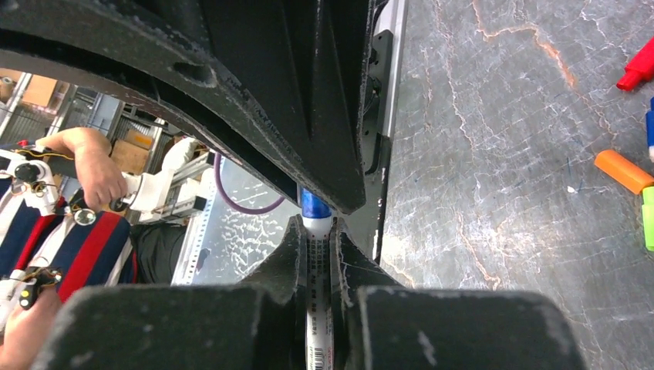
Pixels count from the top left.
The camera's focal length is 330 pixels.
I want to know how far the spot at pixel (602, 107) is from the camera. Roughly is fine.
225 millimeters
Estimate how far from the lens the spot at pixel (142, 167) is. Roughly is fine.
3111 millimeters
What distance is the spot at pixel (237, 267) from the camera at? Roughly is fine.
531 millimeters
